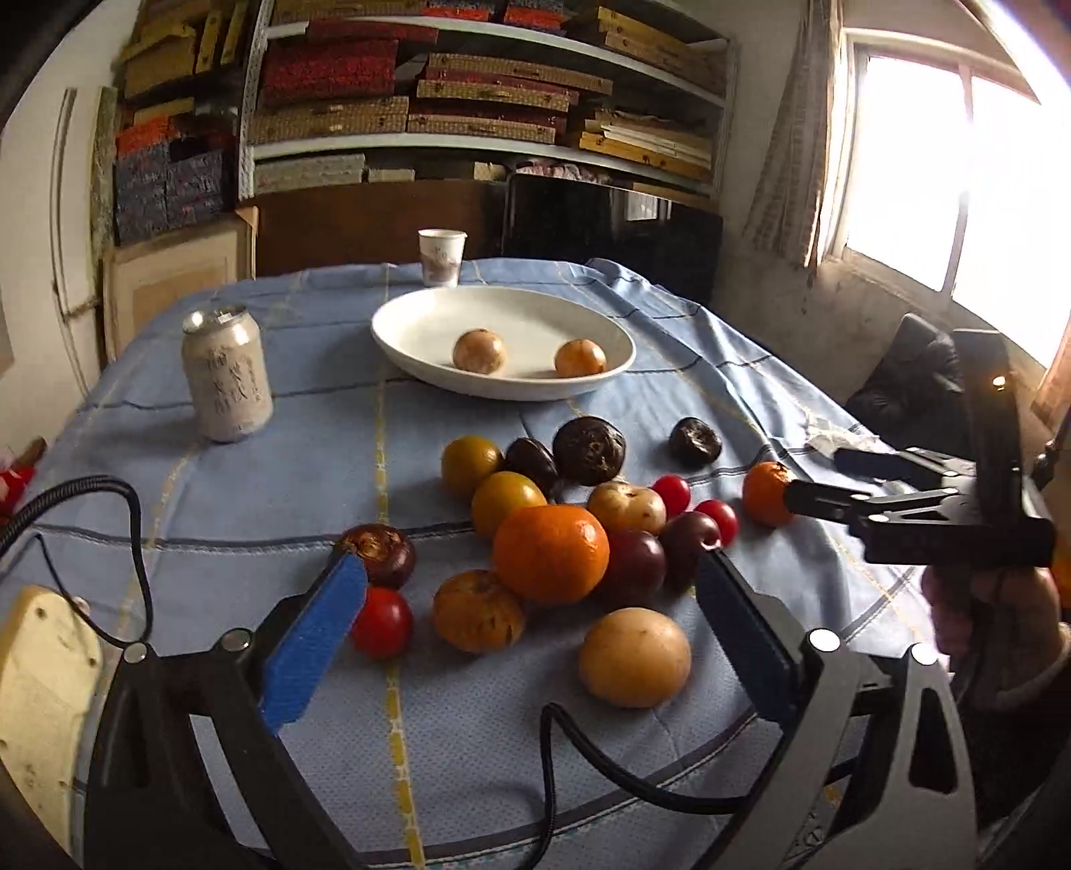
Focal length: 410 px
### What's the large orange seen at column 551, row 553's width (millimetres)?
Approx. 48 mm

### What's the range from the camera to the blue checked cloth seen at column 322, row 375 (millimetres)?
Approx. 336 mm

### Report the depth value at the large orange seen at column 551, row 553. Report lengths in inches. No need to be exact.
Approx. 6 in

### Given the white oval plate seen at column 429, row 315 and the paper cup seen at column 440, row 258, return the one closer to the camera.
The white oval plate

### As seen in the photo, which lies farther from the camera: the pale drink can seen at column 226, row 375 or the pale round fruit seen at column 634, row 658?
The pale drink can

